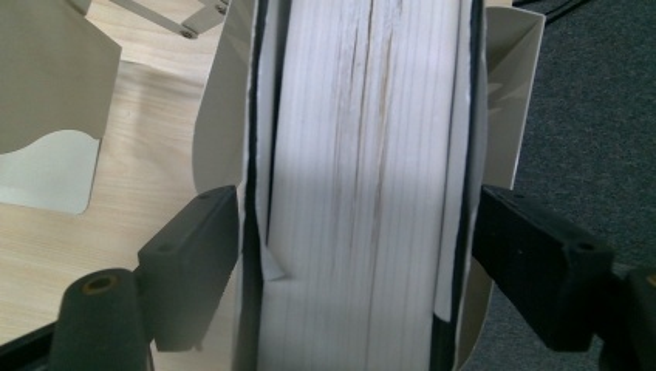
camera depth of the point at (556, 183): 92.3 centimeters.
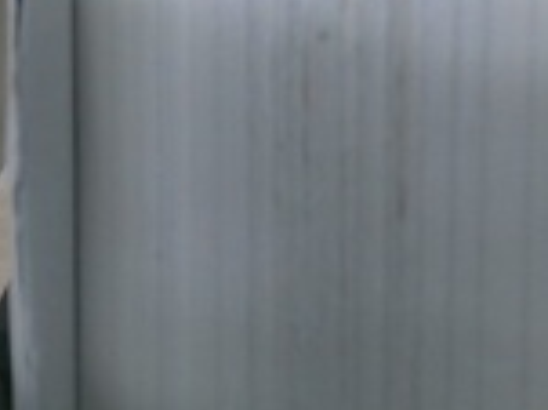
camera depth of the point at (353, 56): 6.2 centimeters.
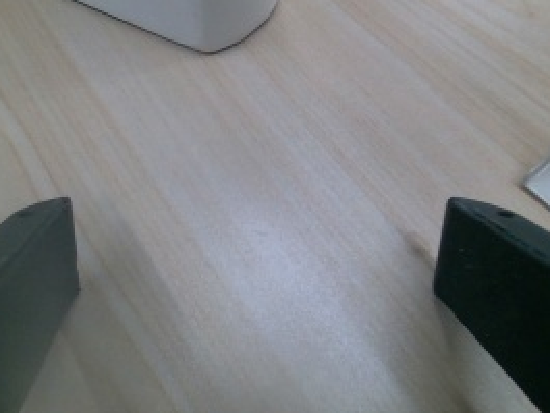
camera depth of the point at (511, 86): 13.8 centimeters.
